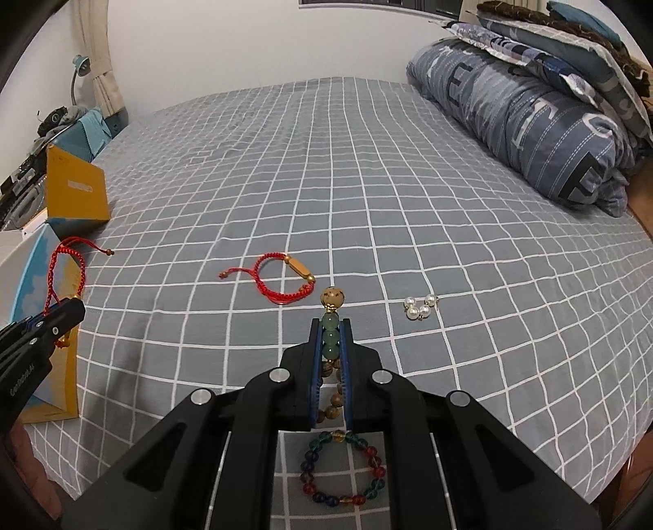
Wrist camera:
Prompt: Where along the depth axis is the spot at pixel (144, 201), counting from the camera?
Response: 39.5 cm

Prompt: Where along the depth axis is the spot at pixel (259, 285), counting from the camera?
Response: 24.4 cm

Prompt: Where along the depth axis is the spot at pixel (328, 157), counting from the camera?
Response: 47.4 cm

Prompt: Where along the depth axis is the spot at pixel (169, 309), counting from the camera?
Response: 22.5 cm

Prompt: Where along the depth axis is the spot at pixel (260, 330), counting from the camera?
Response: 21.5 cm

